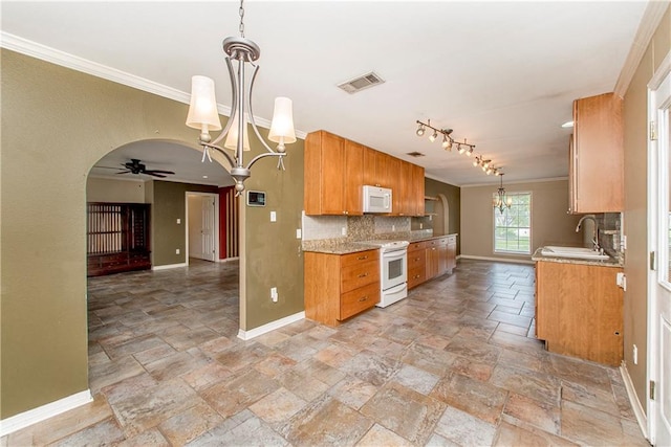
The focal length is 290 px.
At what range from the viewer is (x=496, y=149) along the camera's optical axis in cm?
463

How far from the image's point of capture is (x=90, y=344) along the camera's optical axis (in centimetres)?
297

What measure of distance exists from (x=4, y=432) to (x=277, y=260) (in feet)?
7.60

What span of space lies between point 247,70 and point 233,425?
2.49 metres

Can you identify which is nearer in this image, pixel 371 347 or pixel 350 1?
pixel 350 1

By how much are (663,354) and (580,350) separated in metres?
1.29

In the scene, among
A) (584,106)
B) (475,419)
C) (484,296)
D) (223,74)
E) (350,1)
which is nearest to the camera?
(350,1)

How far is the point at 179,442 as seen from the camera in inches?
66.2

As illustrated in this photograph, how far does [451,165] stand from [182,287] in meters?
6.00

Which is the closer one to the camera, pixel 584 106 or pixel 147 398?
pixel 147 398

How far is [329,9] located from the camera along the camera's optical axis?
1543 millimetres

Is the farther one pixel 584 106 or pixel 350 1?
pixel 584 106

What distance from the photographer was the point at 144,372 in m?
2.46

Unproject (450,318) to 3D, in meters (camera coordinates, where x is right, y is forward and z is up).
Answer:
(1.49, 3.72, -1.24)

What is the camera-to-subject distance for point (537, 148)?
14.9ft

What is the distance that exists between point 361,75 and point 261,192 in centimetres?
165

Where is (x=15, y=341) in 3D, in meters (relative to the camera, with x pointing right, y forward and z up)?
(-2.03, 1.82, -0.75)

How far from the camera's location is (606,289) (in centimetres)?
251

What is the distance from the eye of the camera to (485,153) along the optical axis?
492 cm

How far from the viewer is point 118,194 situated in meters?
7.34

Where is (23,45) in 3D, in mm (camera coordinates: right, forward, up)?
(-1978, 1816, 1130)

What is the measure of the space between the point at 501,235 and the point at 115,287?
9.97 meters

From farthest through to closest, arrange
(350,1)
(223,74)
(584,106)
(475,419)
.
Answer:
1. (584,106)
2. (223,74)
3. (475,419)
4. (350,1)
